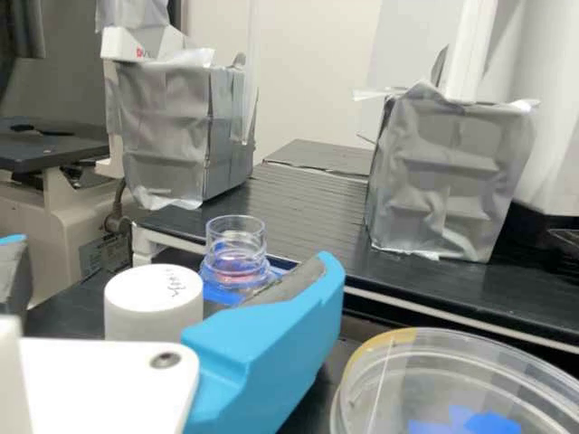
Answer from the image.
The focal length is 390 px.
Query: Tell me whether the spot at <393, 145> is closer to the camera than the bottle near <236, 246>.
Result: No.
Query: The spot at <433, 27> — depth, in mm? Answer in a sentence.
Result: The spot at <433, 27> lies at roughly 369 mm from the camera.
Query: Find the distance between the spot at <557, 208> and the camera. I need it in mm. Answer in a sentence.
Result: The camera sees the spot at <557, 208> at a depth of 292 mm.
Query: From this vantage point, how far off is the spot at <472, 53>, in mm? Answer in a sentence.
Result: The spot at <472, 53> appears at a camera distance of 258 mm.
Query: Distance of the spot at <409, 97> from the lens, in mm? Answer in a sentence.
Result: The distance between the lens and the spot at <409, 97> is 268 mm.
